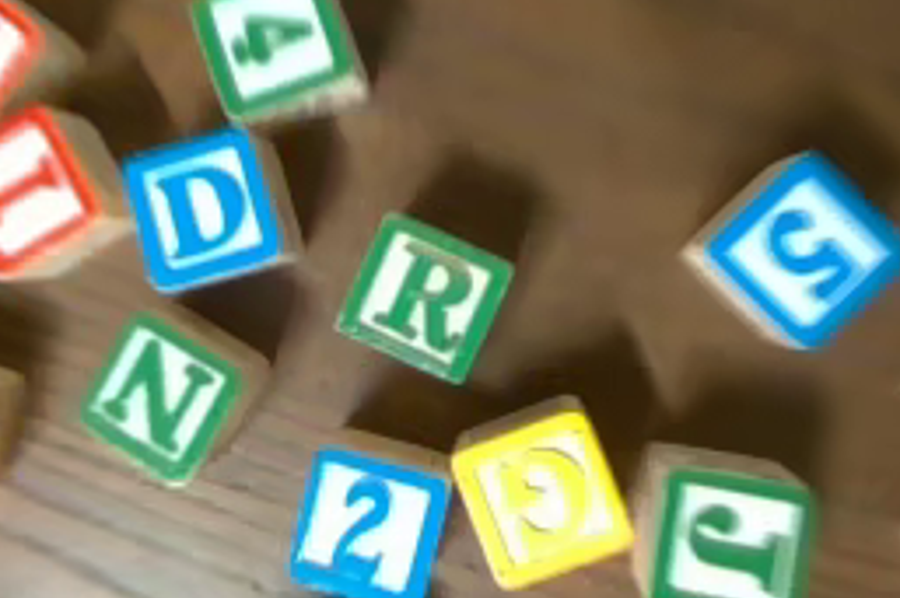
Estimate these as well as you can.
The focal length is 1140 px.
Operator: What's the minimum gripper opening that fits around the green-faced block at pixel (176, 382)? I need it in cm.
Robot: roughly 3.2 centimetres
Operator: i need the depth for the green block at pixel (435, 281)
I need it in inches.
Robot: roughly 9.6 inches
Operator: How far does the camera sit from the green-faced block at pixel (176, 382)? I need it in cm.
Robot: roughly 25.0 centimetres
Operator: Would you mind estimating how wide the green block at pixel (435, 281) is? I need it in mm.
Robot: roughly 30 millimetres
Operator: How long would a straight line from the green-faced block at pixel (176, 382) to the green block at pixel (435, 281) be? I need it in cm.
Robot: roughly 6.1 centimetres
